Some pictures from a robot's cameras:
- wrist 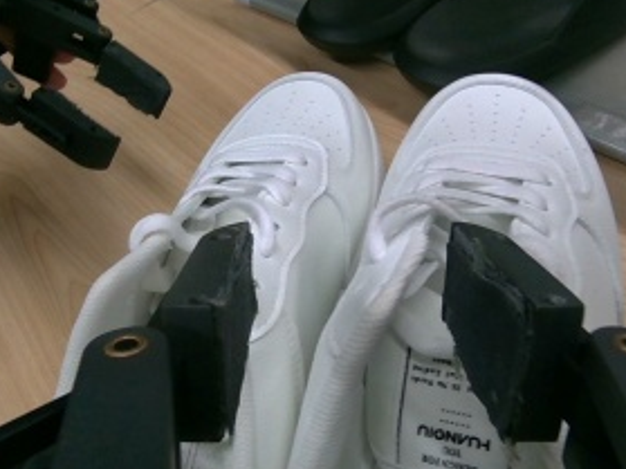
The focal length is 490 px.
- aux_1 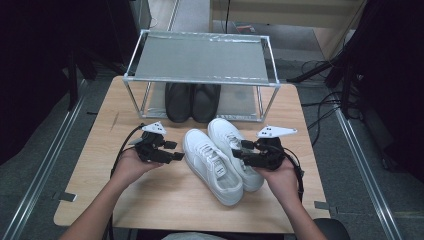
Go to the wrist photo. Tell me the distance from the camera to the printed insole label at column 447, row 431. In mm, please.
149 millimetres
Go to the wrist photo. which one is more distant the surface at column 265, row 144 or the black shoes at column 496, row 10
the black shoes at column 496, row 10
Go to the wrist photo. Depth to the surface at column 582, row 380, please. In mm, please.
70 millimetres
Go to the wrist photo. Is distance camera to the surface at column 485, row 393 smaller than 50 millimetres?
no
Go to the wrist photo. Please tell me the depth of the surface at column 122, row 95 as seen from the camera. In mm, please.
267 millimetres
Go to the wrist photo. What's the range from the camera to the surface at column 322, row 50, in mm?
338 millimetres
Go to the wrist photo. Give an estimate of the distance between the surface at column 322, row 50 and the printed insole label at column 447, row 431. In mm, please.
269 millimetres
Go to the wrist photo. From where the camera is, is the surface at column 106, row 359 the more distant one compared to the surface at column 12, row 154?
no
